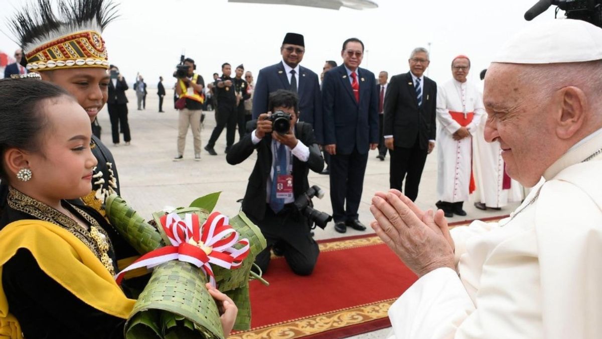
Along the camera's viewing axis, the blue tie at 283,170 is 4.49 m out.
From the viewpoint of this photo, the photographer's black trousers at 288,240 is 4.43 m away.
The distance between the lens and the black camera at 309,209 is 4.44 m.
